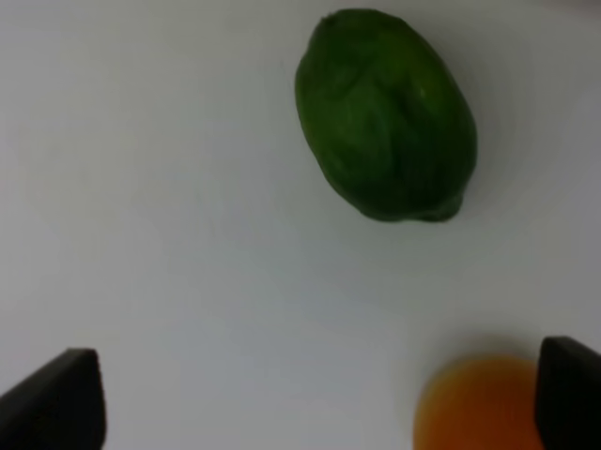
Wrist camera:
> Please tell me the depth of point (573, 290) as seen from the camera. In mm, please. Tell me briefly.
Roughly 265 millimeters.
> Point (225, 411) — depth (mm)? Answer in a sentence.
I'd say 286 millimeters.
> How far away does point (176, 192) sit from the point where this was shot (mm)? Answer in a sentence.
Point (176, 192) sits about 287 millimeters away.
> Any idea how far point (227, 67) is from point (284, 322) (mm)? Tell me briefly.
Around 129 millimeters, point to point.
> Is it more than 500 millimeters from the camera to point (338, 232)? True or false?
False.
